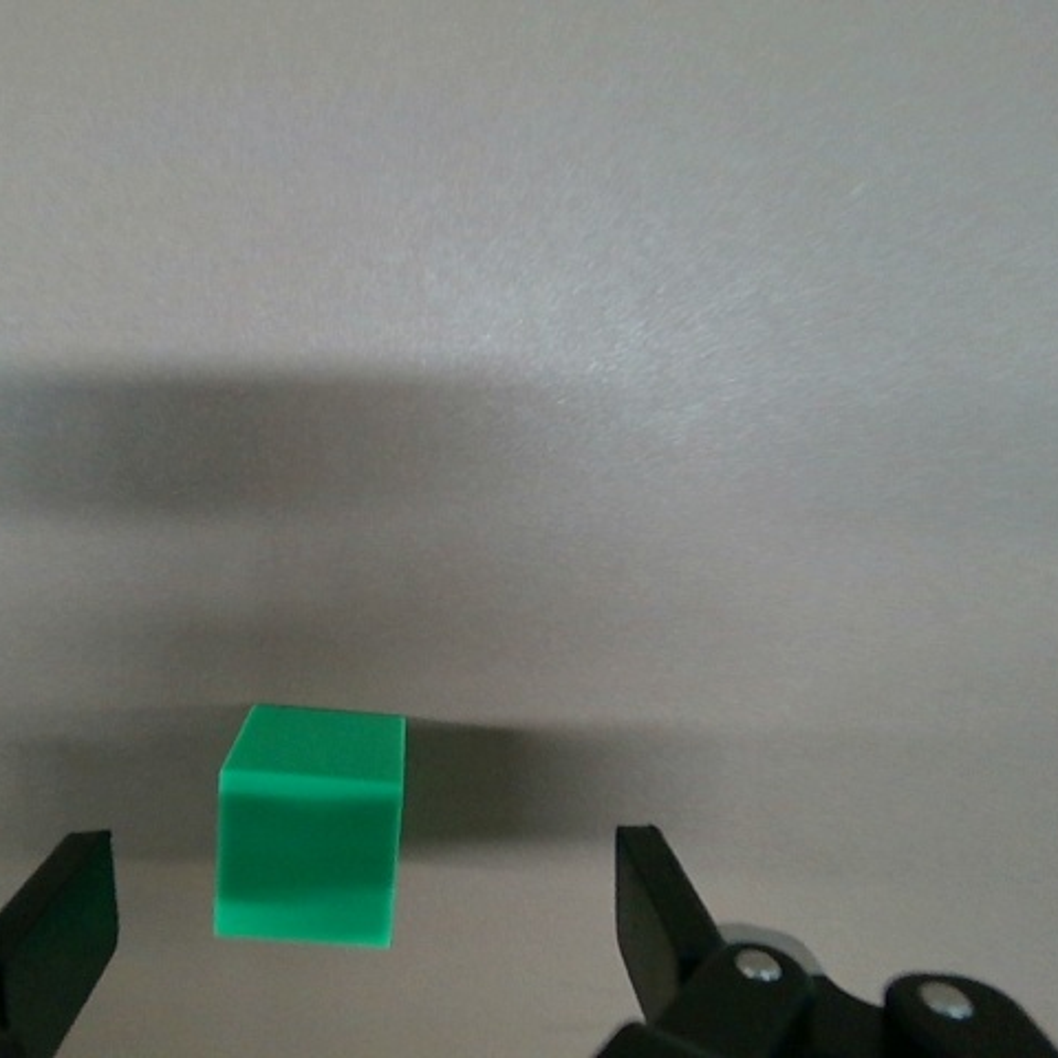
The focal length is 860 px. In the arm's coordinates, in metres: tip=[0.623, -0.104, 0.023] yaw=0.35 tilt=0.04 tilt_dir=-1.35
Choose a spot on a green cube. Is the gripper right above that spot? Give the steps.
Green cube: pixel (311, 825)
Spot straight below the gripper: (365, 842)
Gap right in the picture ≈ -0.010 m
Gap up in the picture ≈ 0.006 m
Picture right, in the arm's axes = (cos(yaw), sin(yaw)) = (cos(0.35), sin(0.35)) = (0.939, 0.343)
Picture up, in the arm's axes = (-sin(yaw), cos(yaw)) = (-0.343, 0.939)
Move = gap right · picture right + gap up · picture up = -0.010 · (0.939, 0.343) + 0.006 · (-0.343, 0.939) = (-0.011, 0.002) m
Target = tip + move = (0.623, -0.104) + (-0.011, 0.002) = (0.612, -0.102) m
Length of the move = √((-0.011)² + 0.002²) = 0.011 m
Lined up (within 0.02 m)? 0.011 < 0.02, so yes
